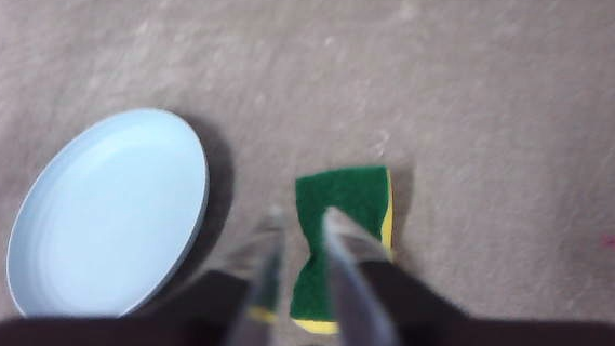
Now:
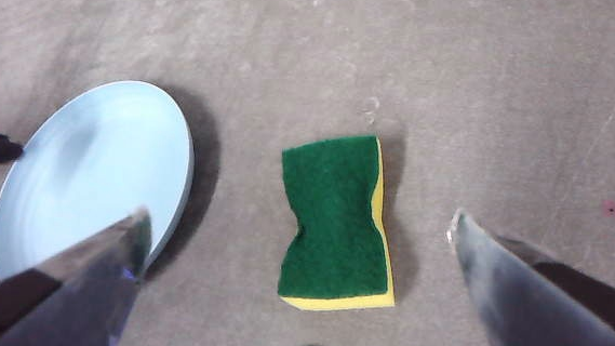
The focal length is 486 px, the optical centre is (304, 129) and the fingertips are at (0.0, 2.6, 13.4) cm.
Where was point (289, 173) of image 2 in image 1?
[301, 200]
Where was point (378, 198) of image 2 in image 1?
[388, 226]
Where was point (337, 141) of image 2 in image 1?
[348, 170]
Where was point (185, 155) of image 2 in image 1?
[201, 181]
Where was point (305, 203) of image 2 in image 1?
[317, 229]
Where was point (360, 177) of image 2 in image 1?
[371, 206]
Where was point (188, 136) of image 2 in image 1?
[204, 163]
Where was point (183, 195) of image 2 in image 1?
[198, 219]
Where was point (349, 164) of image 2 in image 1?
[360, 193]
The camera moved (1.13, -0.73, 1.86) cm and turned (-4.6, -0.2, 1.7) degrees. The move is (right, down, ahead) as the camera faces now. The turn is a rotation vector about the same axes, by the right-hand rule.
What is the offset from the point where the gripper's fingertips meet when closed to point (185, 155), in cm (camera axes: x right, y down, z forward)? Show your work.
Match in image 1: (201, 181)
Lens distortion: small
Without the rotation = (201, 181) rotated by (4.6, 0.2, -1.7) degrees = (204, 145)
Shift in x = 204 − 185 = 19 px
Pixels from centre = 204 − 304 = -100 px
Depth = (focal length × move right − pixels from centre × move ahead) ÷ shift = (486 × 1.13 − (-100) × 1.86) ÷ 19 = (549.18 − (-186)) ÷ 19 = 735.18 ÷ 19 = 38.7 cm
Right of the camera = (x − centre x) × depth ÷ focal length = (185 − 304) × 38.7 ÷ 486 = -9.5 cm
Down from the camera = (y − centre y) × depth ÷ focal length = (155 − 129) × 38.7 ÷ 486 = 2.1 cm
Offset = (right, down, depth) − fingertips = (-9.5, 2.1, 38.7) − (0.0, 2.6, 13.4) = (-9.5, -0.5, 25.3) cm
Would the fingertips close on that exact spot? no
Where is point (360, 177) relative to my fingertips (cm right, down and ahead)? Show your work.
Match in image 1: (371, 206)
Lens distortion: small
Without the rotation = (371, 206) rotated by (4.6, 0.2, -1.7) degrees = (374, 164)
Shift in x = 374 − 360 = 14 px
Pixels from centre = 374 − 304 = 70 px
Depth = (focal length × move right − pixels from centre × move ahead) ÷ shift = (486 × 1.13 − 70 × 1.86) ÷ 14 = (549.18 − 130.2) ÷ 14 = 418.98 ÷ 14 = 29.9 cm
Right of the camera = (x − centre x) × depth ÷ focal length = (360 − 304) × 29.9 ÷ 486 = 3.4 cm
Down from the camera = (y − centre y) × depth ÷ focal length = (177 − 129) × 29.9 ÷ 486 = 3.0 cm
Offset = (right, down, depth) − fingertips = (3.4, 3.0, 29.9) − (0.0, 2.6, 13.4) = (3.4, 0.4, 16.5) cm
Would the fingertips close on that exact spot? no
